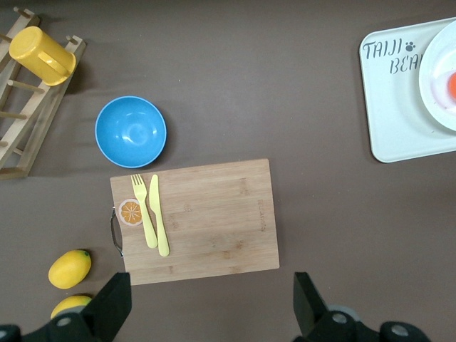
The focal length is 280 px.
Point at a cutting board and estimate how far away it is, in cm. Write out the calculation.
Location: (217, 206)
Endpoints: (121, 230), (273, 213)
Size in pixels = √((273 − 121)² + (230 − 213)²) = 153 px
Real size ≈ 32.0 cm
Depth = focal length × real size ÷ size in pixels = 280 × 32.0 ÷ 153 = 58.6 cm
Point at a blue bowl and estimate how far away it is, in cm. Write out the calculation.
Location: (130, 127)
Endpoints: (95, 132), (166, 132)
Size in pixels = 166 − 95 = 71 px
Real size ≈ 13.4 cm
Depth = focal length × real size ÷ size in pixels = 280 × 13.4 ÷ 71 = 52.8 cm
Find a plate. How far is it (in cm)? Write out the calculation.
Location: (437, 68)
Endpoints: (437, 33), (437, 120)
Size in pixels = 120 − 33 = 87 px
Real size ≈ 17.0 cm
Depth = focal length × real size ÷ size in pixels = 280 × 17.0 ÷ 87 = 54.7 cm
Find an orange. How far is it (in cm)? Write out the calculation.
Location: (130, 216)
Endpoints: (128, 199), (131, 225)
Size in pixels = √((131 − 128)² + (225 − 199)²) = 26 px
Real size ≈ 5.5 cm
Depth = focal length × real size ÷ size in pixels = 280 × 5.5 ÷ 26 = 59.2 cm
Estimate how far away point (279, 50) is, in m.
0.56
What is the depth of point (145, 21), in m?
0.55
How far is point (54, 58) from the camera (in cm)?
46.4
